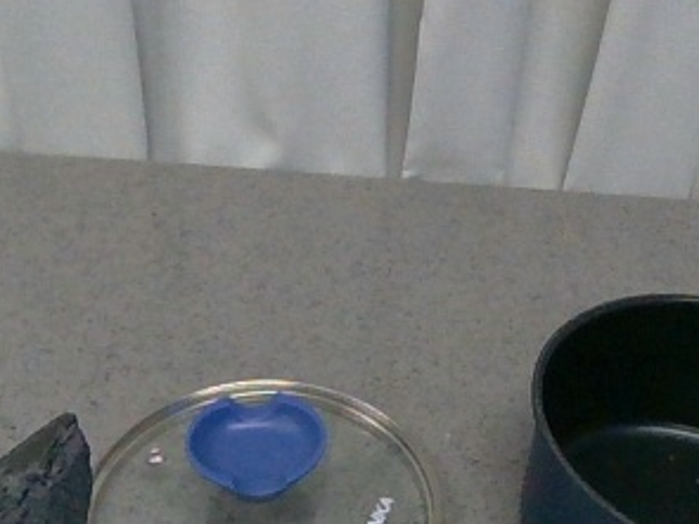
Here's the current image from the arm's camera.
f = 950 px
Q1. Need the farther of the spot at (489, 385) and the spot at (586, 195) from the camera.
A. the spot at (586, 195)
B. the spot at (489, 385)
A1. A

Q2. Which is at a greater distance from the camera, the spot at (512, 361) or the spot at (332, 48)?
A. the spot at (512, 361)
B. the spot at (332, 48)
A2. B

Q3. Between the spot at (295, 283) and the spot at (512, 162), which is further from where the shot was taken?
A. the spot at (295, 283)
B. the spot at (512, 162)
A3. B

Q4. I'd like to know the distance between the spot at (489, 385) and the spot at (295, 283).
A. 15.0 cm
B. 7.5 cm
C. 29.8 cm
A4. A

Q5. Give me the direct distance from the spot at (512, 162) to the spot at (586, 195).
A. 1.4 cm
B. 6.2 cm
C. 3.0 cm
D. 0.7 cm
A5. B

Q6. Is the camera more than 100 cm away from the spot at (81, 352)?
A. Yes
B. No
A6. B

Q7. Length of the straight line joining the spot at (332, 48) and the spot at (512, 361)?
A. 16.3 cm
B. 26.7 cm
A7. B

